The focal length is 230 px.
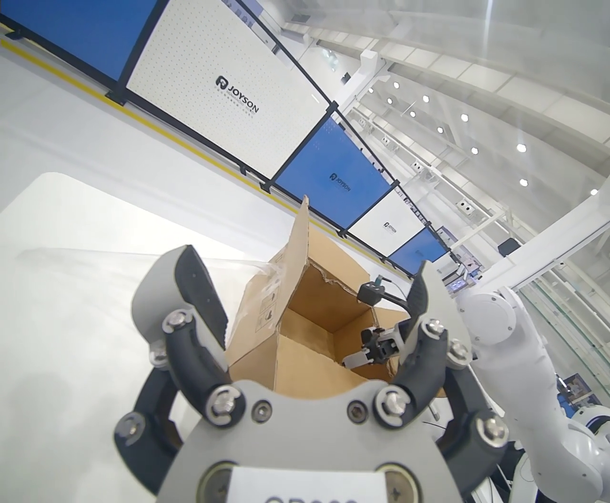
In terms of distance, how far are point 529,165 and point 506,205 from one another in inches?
56.32

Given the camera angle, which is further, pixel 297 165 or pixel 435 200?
pixel 435 200

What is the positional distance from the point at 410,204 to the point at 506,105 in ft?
22.612

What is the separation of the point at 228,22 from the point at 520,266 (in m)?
7.754

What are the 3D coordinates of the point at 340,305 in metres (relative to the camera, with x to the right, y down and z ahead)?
(0.081, 0.148, 0.625)

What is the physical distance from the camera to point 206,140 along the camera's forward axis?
2125 mm

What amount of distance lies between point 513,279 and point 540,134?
466.6 cm

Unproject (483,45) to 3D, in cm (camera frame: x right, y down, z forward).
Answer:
(533.8, -640.5, 634.4)

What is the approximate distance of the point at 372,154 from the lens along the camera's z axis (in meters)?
2.734

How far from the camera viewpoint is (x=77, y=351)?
0.265 meters

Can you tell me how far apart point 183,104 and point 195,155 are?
1.380 ft

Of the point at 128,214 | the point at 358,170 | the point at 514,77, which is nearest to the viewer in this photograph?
the point at 128,214

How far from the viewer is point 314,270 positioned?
0.568 m

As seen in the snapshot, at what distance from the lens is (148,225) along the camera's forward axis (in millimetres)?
462

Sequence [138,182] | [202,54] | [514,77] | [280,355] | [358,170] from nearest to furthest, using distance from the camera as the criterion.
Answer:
[280,355]
[138,182]
[202,54]
[358,170]
[514,77]

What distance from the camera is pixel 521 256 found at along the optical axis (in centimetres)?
583.8

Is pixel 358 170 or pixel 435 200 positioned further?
pixel 435 200

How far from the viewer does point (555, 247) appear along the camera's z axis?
5.352 metres

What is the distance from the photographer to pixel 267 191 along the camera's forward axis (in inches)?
104.20

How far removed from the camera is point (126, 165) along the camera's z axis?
136.4cm

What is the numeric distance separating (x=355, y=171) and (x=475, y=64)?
8386 mm

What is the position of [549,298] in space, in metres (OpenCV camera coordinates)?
(7.731, 1.540, 6.846)

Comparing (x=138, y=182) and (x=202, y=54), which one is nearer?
(x=138, y=182)
